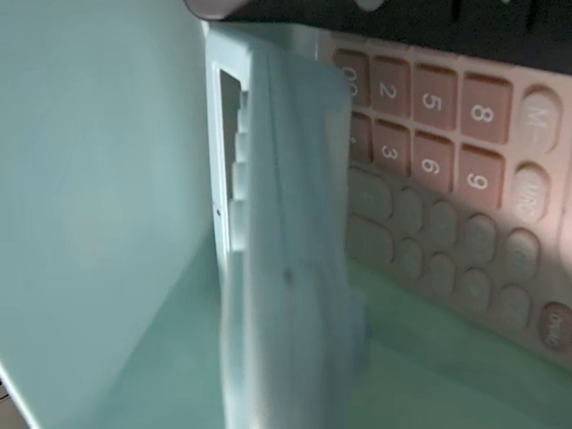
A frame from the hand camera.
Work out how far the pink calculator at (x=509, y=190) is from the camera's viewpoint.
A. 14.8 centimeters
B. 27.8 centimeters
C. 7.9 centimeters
A

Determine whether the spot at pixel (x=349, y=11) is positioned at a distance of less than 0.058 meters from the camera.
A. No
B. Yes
A

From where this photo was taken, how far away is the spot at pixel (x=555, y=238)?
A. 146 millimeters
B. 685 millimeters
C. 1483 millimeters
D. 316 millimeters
A

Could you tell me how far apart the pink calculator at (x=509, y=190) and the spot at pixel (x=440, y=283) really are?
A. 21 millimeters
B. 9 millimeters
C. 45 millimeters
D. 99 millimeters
C

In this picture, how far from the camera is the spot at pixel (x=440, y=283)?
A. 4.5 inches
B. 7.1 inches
B

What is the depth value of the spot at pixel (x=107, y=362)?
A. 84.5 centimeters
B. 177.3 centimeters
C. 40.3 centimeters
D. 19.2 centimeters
D

